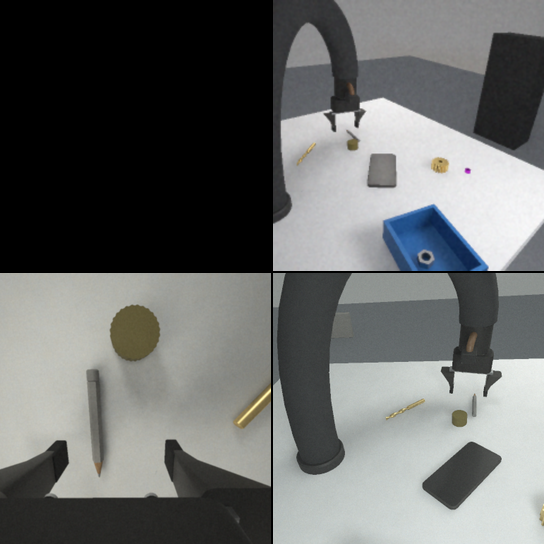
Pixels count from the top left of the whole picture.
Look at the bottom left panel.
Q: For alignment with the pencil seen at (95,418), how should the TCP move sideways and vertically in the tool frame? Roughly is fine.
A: The gripper is lined up with the pencil seen at (95,418) once it moves 2 cm to the left and 2 cm up.
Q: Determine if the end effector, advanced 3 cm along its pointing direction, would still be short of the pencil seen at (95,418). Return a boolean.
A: False
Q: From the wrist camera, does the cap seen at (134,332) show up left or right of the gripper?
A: Relative to my fingers, the cap seen at (134,332) is on my right.
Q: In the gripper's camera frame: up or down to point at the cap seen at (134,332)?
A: In image space, the end effector points at the cap seen at (134,332) after moving up.
